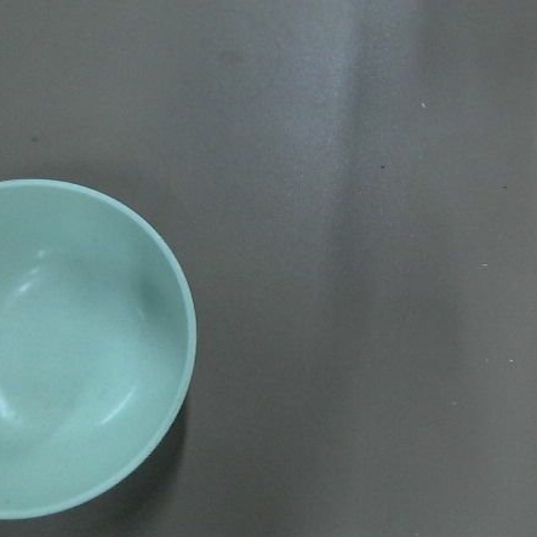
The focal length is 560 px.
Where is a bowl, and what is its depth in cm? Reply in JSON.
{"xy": [69, 309], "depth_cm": 27.7}
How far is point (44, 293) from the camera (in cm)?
27.5
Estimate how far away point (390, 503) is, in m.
0.281
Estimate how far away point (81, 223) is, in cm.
25.2
